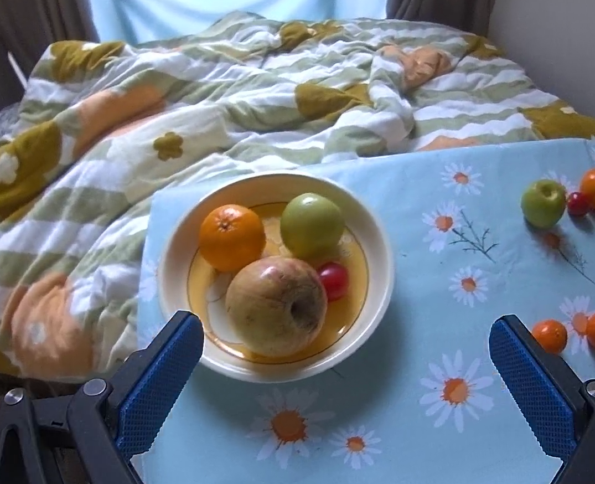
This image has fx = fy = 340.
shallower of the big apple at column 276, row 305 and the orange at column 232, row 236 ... The big apple.
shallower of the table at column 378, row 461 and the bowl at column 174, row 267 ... The table.
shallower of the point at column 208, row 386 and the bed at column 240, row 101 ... The point at column 208, row 386.
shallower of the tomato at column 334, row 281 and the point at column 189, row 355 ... The point at column 189, row 355.
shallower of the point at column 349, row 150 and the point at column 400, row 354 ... The point at column 400, row 354.
